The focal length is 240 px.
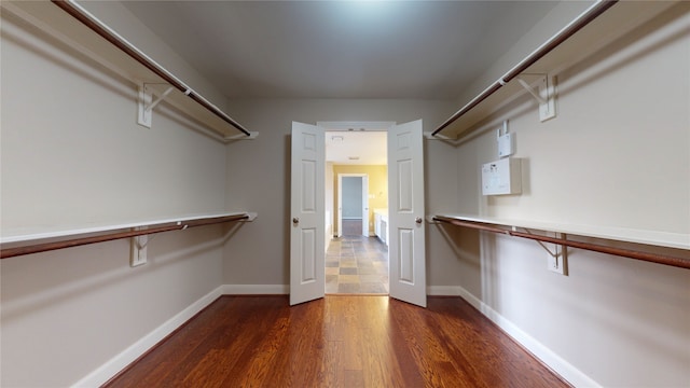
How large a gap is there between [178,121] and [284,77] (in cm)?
106

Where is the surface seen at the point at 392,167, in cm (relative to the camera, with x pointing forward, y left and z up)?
(282, -56, 31)

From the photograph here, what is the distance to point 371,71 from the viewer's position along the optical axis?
92.4 inches

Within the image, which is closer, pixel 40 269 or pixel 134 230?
pixel 40 269

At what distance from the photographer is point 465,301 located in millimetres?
2672

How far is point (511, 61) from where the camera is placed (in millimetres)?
1986

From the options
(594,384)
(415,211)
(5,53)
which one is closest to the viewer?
(5,53)

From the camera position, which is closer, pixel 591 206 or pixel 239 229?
pixel 591 206

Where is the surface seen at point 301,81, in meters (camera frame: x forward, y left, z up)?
(2.53, 0.46, 1.18)

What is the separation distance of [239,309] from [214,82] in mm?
2393

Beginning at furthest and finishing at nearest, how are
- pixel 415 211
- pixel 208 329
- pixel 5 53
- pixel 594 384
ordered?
pixel 415 211, pixel 208 329, pixel 594 384, pixel 5 53

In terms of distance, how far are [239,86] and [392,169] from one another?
195cm

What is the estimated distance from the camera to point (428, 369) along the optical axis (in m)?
1.56

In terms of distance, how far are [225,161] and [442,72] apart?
2578 millimetres

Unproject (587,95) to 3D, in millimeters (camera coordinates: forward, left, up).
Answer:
(1342, -1348, 549)

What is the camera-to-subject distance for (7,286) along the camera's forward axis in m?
1.02

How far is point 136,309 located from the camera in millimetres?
1653

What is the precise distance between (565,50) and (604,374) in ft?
5.71

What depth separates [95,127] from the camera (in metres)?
1.40

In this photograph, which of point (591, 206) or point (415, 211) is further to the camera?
point (415, 211)

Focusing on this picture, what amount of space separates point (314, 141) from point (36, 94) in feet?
6.55

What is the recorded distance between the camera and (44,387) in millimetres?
1146

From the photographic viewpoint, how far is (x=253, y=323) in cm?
217
